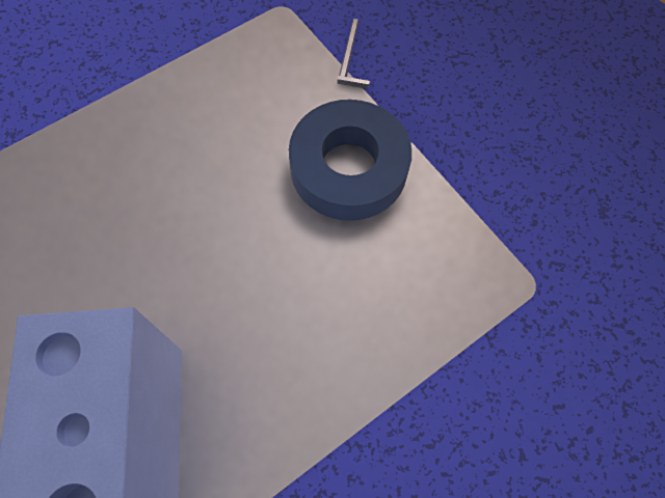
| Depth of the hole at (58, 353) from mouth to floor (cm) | 0.6 |
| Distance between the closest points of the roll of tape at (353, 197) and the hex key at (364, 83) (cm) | 2.3 |
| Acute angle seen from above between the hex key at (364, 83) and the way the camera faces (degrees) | 9 |
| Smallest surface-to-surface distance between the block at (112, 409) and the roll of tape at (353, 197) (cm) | 10.5 |
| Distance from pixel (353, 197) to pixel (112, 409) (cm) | 16.0 |
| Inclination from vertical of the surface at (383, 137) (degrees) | 90 |
